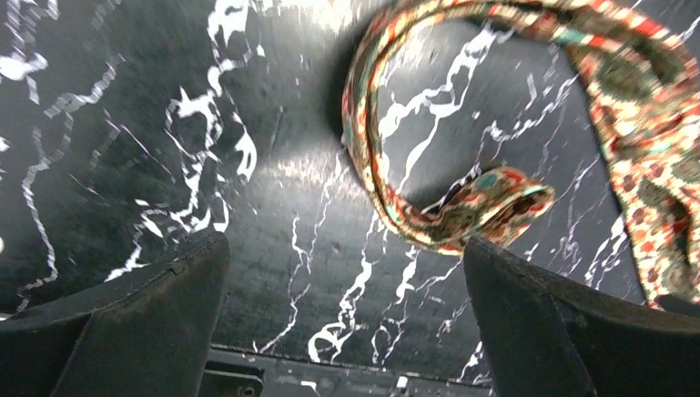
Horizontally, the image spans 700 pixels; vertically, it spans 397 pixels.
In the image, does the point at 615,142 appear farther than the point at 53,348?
Yes

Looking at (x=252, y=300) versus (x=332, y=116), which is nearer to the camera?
(x=332, y=116)

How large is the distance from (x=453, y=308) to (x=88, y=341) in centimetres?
27.7

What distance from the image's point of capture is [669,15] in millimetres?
256

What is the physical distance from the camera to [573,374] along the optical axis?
3.05 inches

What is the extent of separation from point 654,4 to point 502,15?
0.457 ft

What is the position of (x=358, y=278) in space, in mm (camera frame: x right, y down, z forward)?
(6, 56, 277)

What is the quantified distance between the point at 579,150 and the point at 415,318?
17.2 centimetres

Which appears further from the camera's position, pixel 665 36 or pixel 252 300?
pixel 252 300

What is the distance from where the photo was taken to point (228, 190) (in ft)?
0.764

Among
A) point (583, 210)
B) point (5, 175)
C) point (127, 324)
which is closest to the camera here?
point (127, 324)

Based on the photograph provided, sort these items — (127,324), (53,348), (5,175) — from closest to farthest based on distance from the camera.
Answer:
(53,348) < (127,324) < (5,175)

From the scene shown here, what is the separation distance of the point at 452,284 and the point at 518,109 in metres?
0.134

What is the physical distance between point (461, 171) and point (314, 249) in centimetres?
11.1

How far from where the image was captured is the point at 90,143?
0.678 ft

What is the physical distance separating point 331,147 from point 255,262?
89 mm

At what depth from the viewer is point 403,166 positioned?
253 millimetres

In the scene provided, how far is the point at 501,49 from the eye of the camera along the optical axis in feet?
0.784

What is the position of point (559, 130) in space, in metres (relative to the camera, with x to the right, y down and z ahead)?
(0.145, -0.047, 0.270)

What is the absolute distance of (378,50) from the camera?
7.43 inches

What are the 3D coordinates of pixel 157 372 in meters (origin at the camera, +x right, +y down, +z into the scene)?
(-0.047, 0.042, 0.095)

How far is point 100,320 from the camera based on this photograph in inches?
2.91

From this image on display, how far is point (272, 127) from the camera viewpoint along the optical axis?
225 mm
